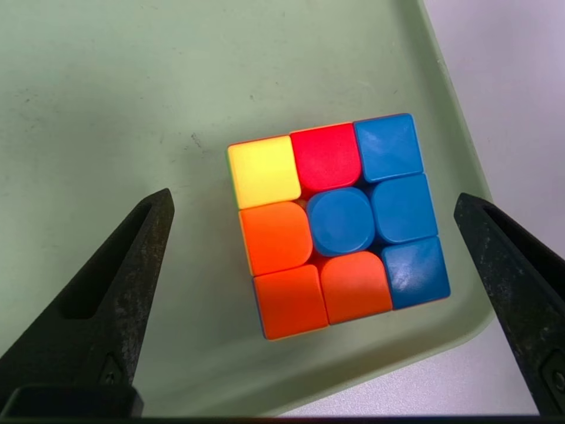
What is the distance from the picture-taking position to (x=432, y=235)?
0.11 m

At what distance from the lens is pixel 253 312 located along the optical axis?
0.520 ft

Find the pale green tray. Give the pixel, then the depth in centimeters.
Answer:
(55, 117), 15.6 centimeters

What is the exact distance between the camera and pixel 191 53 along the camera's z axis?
163mm

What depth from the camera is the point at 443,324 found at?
0.16 metres

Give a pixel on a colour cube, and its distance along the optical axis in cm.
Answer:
(341,227), 10.7 cm

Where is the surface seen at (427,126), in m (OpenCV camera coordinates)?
(0.065, -0.038, 0.170)

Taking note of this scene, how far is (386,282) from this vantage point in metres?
0.11

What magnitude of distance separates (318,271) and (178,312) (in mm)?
76

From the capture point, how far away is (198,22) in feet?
0.54

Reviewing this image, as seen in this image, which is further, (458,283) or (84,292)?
(458,283)

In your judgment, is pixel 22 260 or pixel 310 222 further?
pixel 22 260

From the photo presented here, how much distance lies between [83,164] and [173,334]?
79 mm

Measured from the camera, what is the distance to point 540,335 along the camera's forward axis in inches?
3.18

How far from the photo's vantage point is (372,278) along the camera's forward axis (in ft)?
0.35

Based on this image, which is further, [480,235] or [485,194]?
[485,194]

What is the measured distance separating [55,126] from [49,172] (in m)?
0.02

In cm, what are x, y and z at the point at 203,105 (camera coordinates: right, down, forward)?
(-3.3, -4.5, 16.2)
